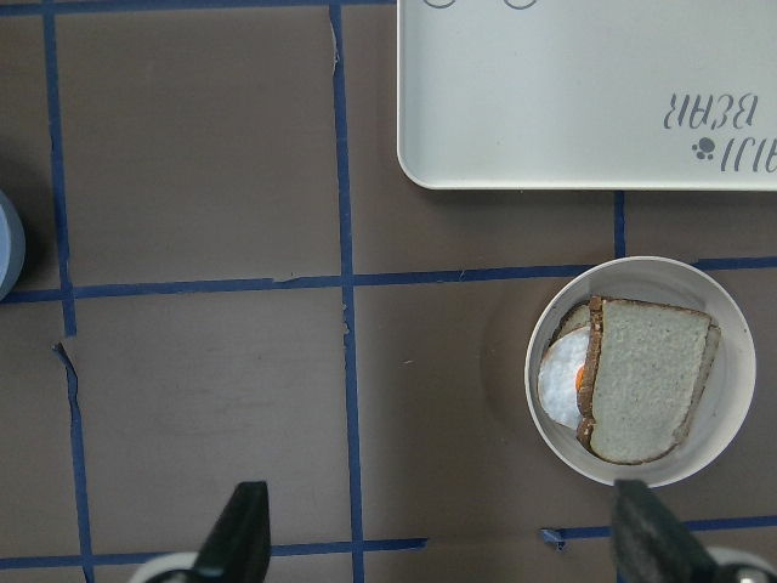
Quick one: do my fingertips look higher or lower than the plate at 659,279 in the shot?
The fingertips are lower in the shot.
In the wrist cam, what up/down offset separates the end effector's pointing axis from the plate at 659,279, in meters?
Nudge it 0.034 m up.
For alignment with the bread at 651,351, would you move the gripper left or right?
Right, judging by the image.
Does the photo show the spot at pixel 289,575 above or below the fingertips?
The spot at pixel 289,575 appears below the fingertips in the photo.
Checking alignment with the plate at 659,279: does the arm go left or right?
For the plate at 659,279, it's right.
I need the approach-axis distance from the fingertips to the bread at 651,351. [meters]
0.307 m or so.
